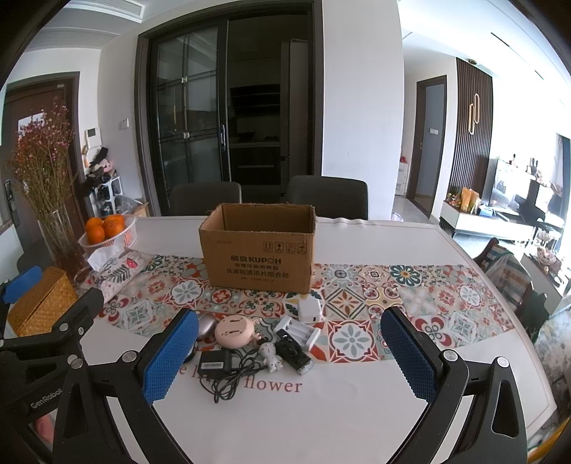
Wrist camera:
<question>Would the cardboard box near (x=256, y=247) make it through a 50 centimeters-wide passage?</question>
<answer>yes</answer>
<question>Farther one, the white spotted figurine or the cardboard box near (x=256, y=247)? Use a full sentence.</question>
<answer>Between the white spotted figurine and the cardboard box near (x=256, y=247), the object deeper in the scene is the cardboard box.</answer>
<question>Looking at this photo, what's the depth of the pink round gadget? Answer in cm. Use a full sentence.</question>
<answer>The estimated depth of the pink round gadget from the camera is 34.7 centimeters.</answer>
